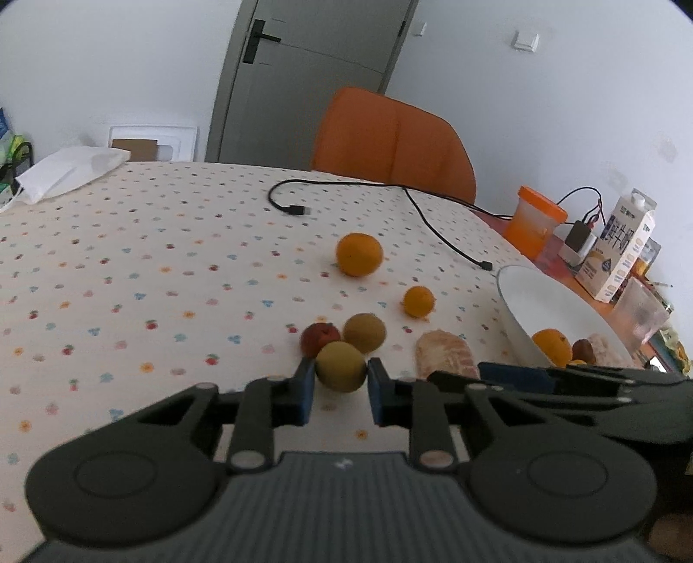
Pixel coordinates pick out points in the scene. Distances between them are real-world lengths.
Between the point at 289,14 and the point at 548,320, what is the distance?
1633 mm

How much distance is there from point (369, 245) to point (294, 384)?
0.171 m

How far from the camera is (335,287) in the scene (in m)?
0.253

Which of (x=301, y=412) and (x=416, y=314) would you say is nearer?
(x=301, y=412)

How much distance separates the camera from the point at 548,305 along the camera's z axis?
32.2 cm

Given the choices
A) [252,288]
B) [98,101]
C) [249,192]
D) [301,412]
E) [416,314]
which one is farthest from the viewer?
[98,101]

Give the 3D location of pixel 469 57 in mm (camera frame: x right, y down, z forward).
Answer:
(538, -982, 1027)

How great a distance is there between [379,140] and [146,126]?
1201mm

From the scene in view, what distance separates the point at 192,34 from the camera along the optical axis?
100.2 centimetres

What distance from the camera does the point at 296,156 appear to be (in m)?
1.642

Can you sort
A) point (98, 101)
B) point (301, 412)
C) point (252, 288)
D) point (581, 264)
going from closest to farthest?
point (301, 412)
point (252, 288)
point (581, 264)
point (98, 101)

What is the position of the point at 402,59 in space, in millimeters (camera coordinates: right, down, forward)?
(324, -1243, 1403)

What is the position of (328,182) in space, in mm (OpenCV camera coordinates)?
(-20, -156, 456)

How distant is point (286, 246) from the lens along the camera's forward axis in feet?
0.925

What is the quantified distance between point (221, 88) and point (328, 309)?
4.944 feet

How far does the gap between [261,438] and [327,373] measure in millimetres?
81

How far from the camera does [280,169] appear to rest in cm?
45.1

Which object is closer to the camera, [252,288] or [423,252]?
[252,288]

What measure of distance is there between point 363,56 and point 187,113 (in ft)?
3.119

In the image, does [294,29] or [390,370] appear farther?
[294,29]

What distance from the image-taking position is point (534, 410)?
7.4 cm

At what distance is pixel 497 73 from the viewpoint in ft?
3.044

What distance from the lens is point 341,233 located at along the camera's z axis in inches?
13.13
